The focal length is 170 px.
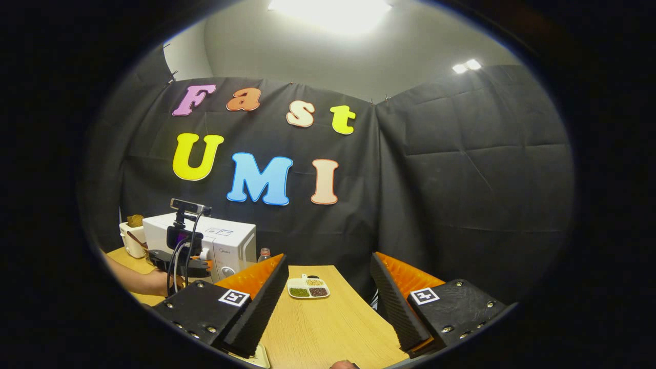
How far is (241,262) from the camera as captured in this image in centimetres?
39.0

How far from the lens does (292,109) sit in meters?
0.94

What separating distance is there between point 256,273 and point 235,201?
32.32 inches

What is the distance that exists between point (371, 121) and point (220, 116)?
101.4 cm

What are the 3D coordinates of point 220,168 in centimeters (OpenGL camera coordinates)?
(-60.8, 12.3, -77.3)

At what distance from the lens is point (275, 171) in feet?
2.86

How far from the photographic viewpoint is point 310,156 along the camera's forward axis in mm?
943

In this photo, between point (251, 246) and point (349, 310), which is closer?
point (349, 310)

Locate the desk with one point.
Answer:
(328, 328)

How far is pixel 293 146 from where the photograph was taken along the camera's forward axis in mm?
921

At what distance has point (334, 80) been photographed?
112.6 cm

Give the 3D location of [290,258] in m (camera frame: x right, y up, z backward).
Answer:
(-0.215, -0.456, -0.843)

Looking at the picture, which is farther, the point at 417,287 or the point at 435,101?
the point at 435,101

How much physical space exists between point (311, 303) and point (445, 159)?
84.4cm

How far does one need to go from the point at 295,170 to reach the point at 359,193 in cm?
40.4

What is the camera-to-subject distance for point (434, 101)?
1.976 ft

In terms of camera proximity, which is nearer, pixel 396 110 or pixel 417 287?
pixel 417 287

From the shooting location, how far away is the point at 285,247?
845 mm
